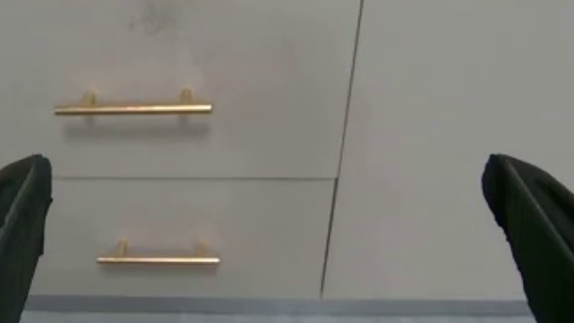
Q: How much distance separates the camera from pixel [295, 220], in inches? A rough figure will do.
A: 28 in
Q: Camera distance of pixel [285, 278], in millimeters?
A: 790 mm
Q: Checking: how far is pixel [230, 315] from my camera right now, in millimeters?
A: 863 mm
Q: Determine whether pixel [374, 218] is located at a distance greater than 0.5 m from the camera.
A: yes
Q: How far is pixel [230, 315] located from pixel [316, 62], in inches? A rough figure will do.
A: 18 in
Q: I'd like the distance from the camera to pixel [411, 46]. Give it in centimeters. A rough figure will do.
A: 56 cm
